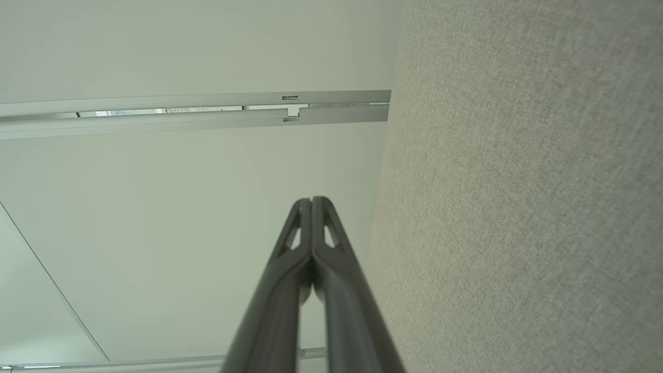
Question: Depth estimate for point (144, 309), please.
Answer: Somewhere near 40.3 in.

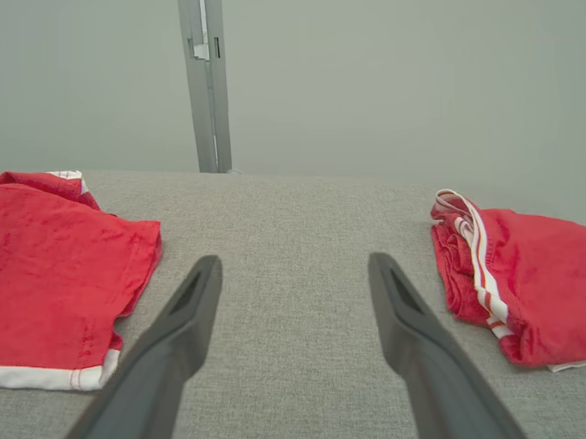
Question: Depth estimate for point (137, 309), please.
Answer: Somewhere near 10.0 in.

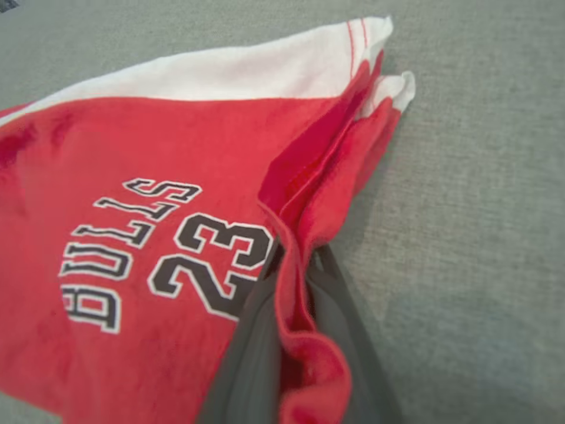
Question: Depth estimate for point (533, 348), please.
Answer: Somewhere near 3.2 in.

